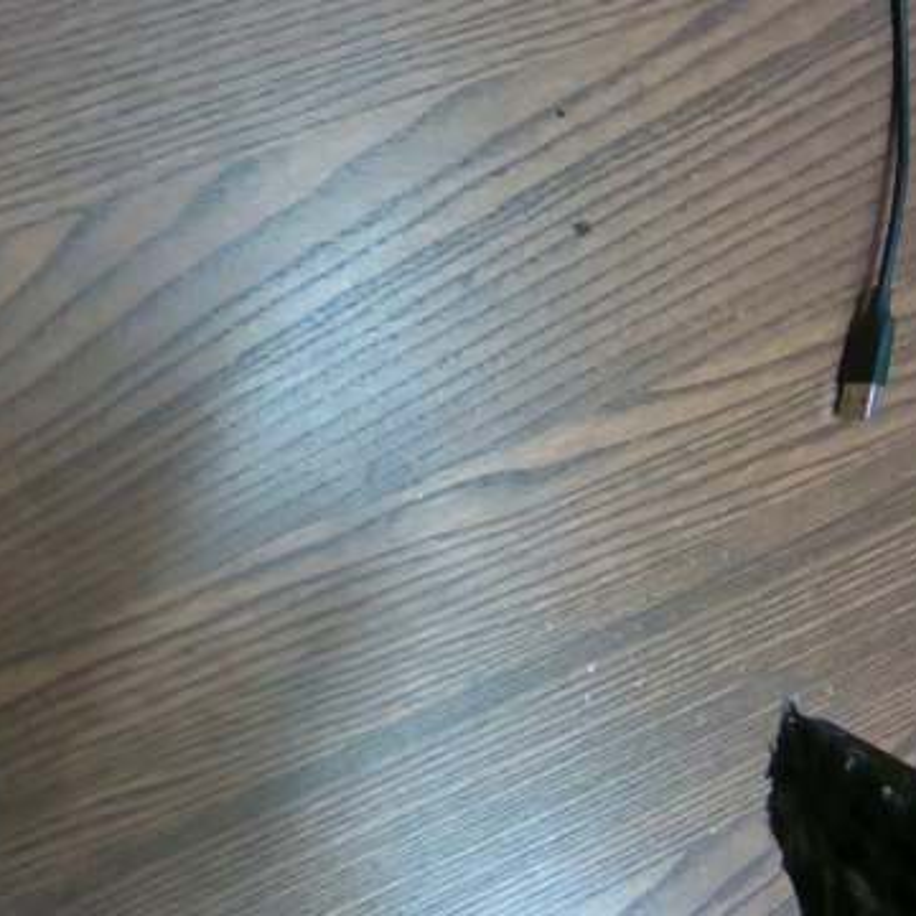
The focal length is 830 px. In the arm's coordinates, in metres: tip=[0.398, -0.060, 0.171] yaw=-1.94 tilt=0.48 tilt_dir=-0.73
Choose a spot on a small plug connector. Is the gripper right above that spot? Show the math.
Small plug connector: pixel (866, 367)
Going straight down, the gripper lands at: (283, 559)
Error right in the picture ≈ 0.217 m
Error up in the picture ≈ 0.069 m
Picture right, in the arm's axes = (cos(yaw), sin(yaw)) = (cos(-1.94), sin(-1.94)) = (-0.361, -0.933)
Picture up, in the arm's axes = (-sin(yaw), cos(yaw)) = (0.933, -0.361)
Move = error right × picture right + error up × picture up = 0.217 × (-0.361, -0.933) + 0.069 × (0.933, -0.361) = (-0.014, -0.227) m
New position = tip + move = (0.398, -0.060) + (-0.014, -0.227) = (0.384, -0.287) m
Distance to move = √((-0.014)² + (-0.227)²) = 0.227 m
Lined up (within 0.02 m)? 0.227 ≥ 0.02, so no
